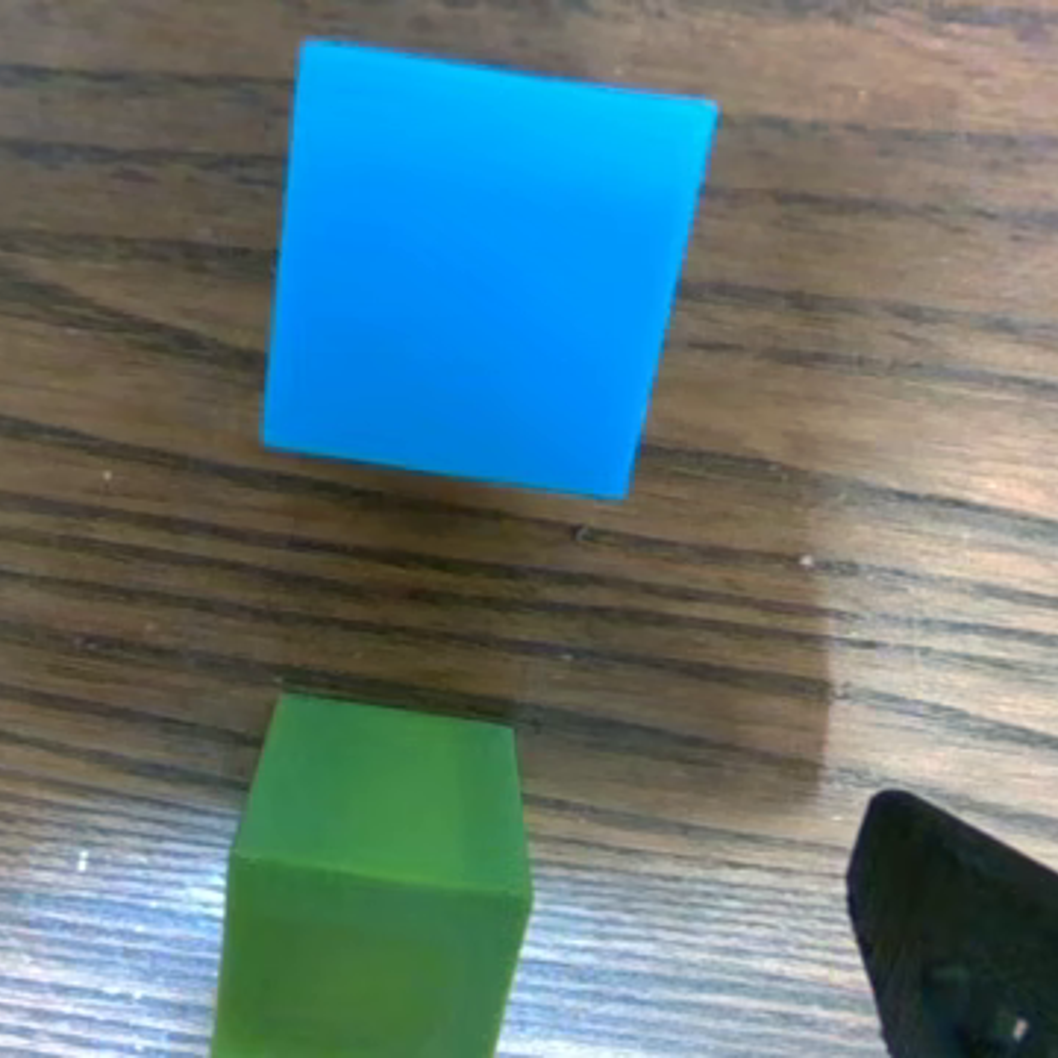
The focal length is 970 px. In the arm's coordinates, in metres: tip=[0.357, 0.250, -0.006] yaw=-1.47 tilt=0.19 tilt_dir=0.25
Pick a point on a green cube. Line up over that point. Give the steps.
Green cube: pixel (380, 865)
Going straight down, the gripper lands at: (404, 834)
Offset right in the picture ≈ -0.001 m
Offset up in the picture ≈ 0.009 m (measured in the arm's xy plane; from this camera angle, the point appears below the landing spot)
Picture right, in the arm's axes = (cos(yaw), sin(yaw)) = (cos(-1.47), sin(-1.47)) = (0.101, -0.995)
Picture up, in the arm's axes = (-sin(yaw), cos(yaw)) = (0.995, 0.101)
Move = offset right × picture right + offset up × picture up = -0.001 × (0.101, -0.995) + 0.009 × (0.995, 0.101) = (0.009, 0.002) m
Target = tip + move = (0.357, 0.250) + (0.009, 0.002) = (0.366, 0.252) m
Length of the move = √(0.009² + 0.002²) = 0.009 m
Already lined up (within 0.02 m)? 0.009 < 0.02, so yes
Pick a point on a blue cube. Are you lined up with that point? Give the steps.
Blue cube: pixel (489, 265)
Going straight down, the gripper lands at: (404, 834)
Offset right in the picture ≈ 0.005 m
Offset up in the picture ≈ 0.058 m
Picture right, in the arm's axes = (cos(yaw), sin(yaw)) = (cos(-1.47), sin(-1.47)) = (0.101, -0.995)
Picture up, in the arm's axes = (-sin(yaw), cos(yaw)) = (0.995, 0.101)
Move = offset right × picture right + offset up × picture up = 0.005 × (0.101, -0.995) + 0.058 × (0.995, 0.101) = (0.058, 0.001) m
Target = tip + move = (0.357, 0.250) + (0.058, 0.001) = (0.415, 0.251) m
Length of the move = √(0.058² + 0.001²) = 0.058 m
Lined up (within 0.02 m)? 0.058 ≥ 0.02, so no
